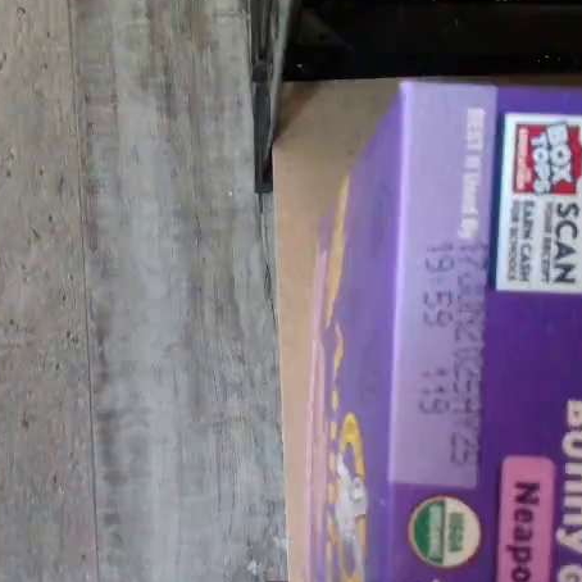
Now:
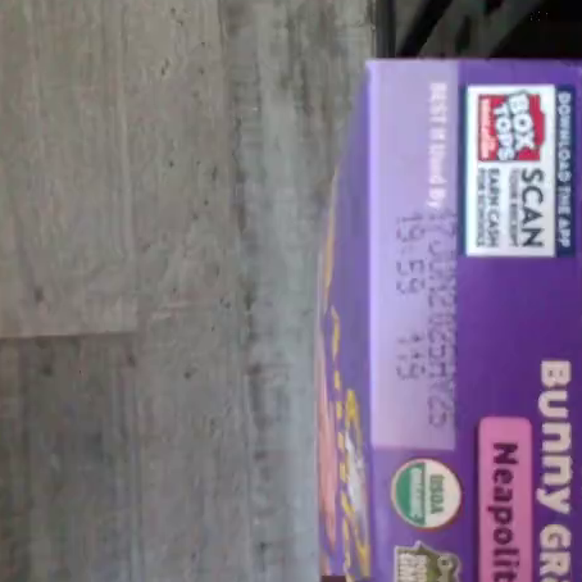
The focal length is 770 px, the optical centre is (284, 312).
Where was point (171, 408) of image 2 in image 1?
[5, 462]
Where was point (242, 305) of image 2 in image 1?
[93, 340]
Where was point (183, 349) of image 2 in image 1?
[21, 392]
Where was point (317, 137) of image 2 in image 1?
[183, 144]
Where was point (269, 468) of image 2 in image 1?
[123, 534]
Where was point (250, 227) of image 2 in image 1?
[103, 248]
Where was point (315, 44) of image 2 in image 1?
[181, 35]
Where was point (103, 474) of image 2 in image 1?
out of view
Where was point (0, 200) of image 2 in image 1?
out of view
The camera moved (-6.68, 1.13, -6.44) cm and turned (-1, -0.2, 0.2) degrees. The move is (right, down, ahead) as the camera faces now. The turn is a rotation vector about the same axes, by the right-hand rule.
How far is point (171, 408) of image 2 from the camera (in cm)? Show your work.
In image 1: (5, 462)
Lens distortion: small
Corrected for the turn = (5, 462) rotated by (1, 0.2, -0.2) degrees = (9, 449)
Shift in x = 9 − 171 = -162 px
Pixels from centre = 9 − 284 = -275 px
Depth = (focal length × move right − pixels from centre × move ahead) / shift = (770 × (-6.68) − (-275) × (-6.44)) / (-162) = (-5143.6 − 1771) / (-162) = -6914.6 / (-162) = 42.7 cm
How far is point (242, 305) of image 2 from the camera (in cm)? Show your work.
In image 1: (93, 340)
Lens distortion: small
Corrected for the turn = (93, 340) rotated by (1, 0.2, -0.2) degrees = (96, 327)
Shift in x = 96 − 242 = -146 px
Pixels from centre = 96 − 284 = -188 px
Depth = (focal length × move right − pixels from centre × move ahead) / shift = (770 × (-6.68) − (-188) × (-6.44)) / (-146) = (-5143.6 − 1210.72) / (-146) = -6354.32 / (-146) = 43.5 cm
